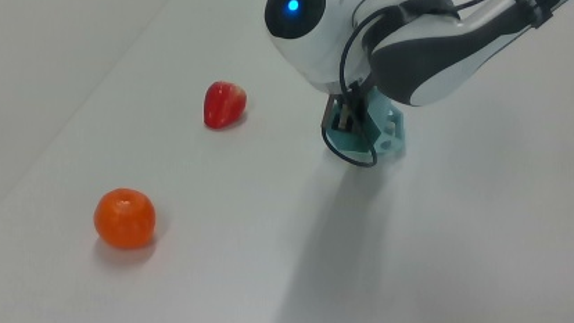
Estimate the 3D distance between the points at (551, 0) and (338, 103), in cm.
31.6
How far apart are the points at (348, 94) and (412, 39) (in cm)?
20.3
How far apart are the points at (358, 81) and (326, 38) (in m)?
0.136
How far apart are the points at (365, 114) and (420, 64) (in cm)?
30.0
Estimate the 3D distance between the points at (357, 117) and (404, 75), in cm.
29.2
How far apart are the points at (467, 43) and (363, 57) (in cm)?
15.6
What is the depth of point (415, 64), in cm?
80.9
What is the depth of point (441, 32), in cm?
81.2
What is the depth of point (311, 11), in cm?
83.1
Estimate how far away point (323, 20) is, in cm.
83.0
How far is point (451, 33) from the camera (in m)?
0.810
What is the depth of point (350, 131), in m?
1.058
